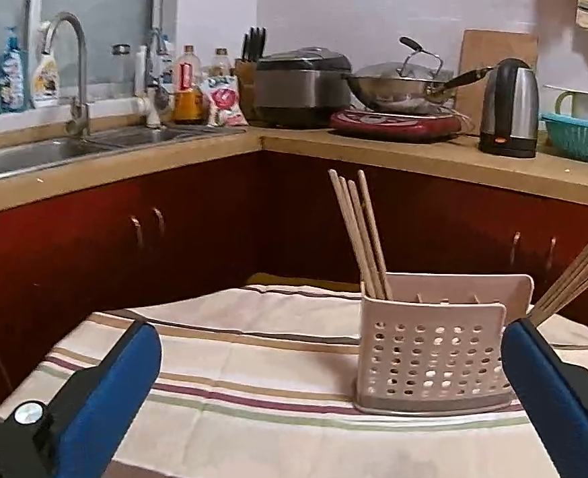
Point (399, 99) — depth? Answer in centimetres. Roughly 103.4 cm.
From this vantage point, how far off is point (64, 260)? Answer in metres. Roughly 0.725 m.
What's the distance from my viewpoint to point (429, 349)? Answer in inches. Roughly 14.9 in.
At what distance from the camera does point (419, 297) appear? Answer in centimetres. Roughly 41.9 cm.
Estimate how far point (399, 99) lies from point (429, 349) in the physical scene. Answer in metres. Roughly 0.826 m.
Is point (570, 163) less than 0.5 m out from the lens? No.
